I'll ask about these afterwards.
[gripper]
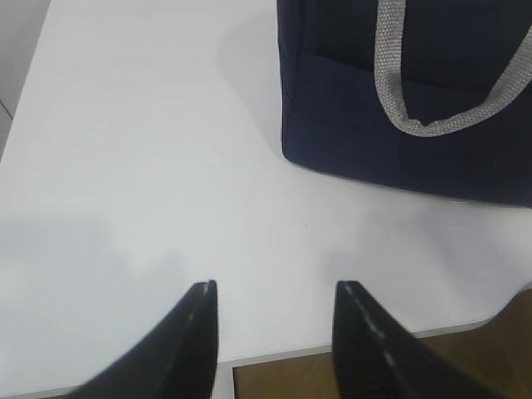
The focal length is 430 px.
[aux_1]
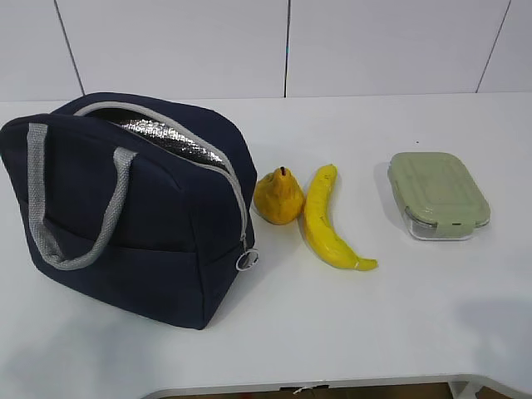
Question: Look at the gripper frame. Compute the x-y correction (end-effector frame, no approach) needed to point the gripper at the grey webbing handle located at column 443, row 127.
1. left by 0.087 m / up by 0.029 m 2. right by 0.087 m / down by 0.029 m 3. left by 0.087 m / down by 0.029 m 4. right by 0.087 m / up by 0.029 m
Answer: 4

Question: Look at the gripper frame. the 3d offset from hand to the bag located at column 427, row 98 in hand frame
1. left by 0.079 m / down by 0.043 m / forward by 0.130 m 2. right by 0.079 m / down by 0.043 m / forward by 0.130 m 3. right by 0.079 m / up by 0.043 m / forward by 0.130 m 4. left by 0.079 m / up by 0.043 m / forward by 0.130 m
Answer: 3

